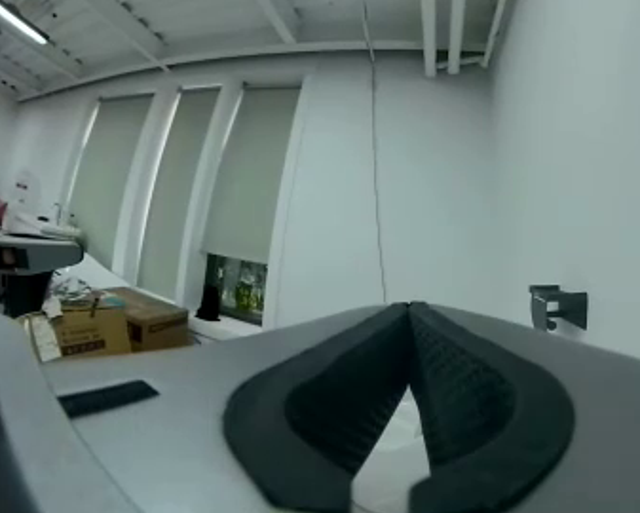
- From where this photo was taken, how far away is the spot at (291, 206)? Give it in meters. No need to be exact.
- ~2.18 m.
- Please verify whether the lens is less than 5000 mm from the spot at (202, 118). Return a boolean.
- True
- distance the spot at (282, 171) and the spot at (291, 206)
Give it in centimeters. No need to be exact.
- ~35 cm.
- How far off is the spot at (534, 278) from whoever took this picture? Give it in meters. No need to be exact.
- ~0.92 m.
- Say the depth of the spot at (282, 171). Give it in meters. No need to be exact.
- ~2.31 m.
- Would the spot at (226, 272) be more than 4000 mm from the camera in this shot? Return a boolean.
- False
